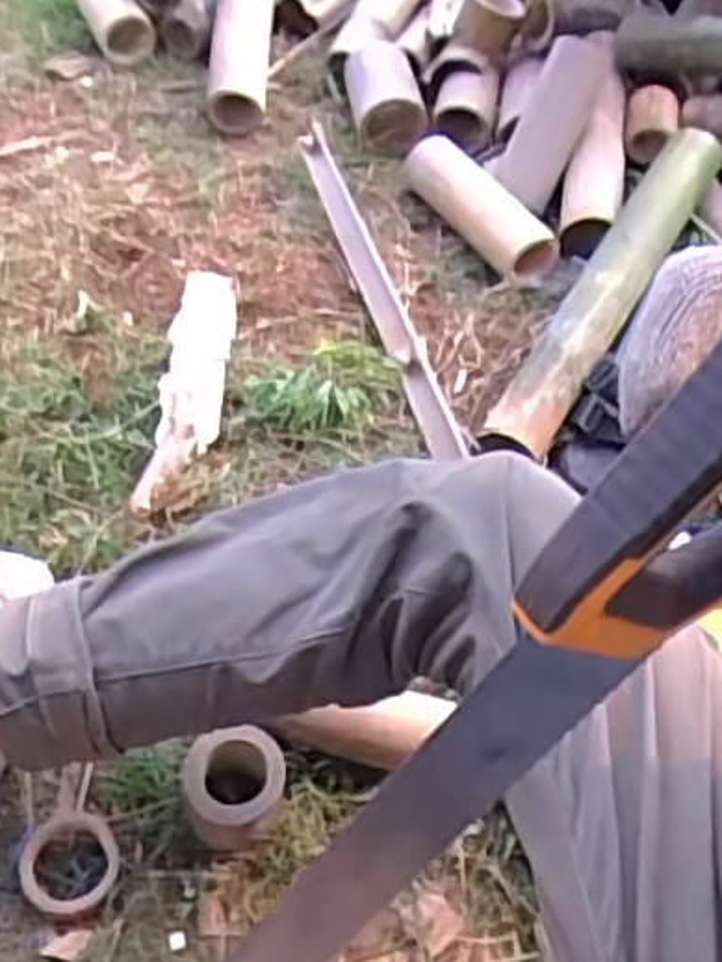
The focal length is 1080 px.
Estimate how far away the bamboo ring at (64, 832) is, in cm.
69.6
